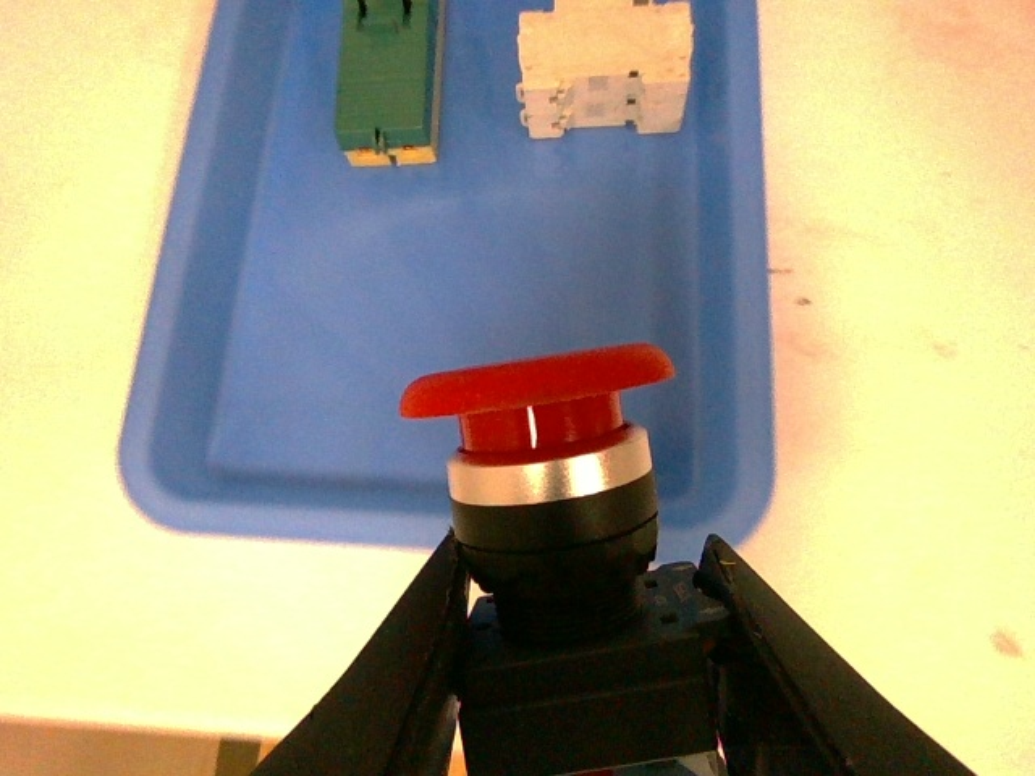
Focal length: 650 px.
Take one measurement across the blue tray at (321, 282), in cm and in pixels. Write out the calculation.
Physical size ~ 25.1 cm
Edge pixels: (157, 275), (766, 280)
Size in the image = sqrt((766 - 157)**2 + (280 - 275)**2) = 609 px
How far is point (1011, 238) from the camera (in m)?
0.275
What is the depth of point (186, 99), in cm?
32.8
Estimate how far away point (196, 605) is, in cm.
26.8
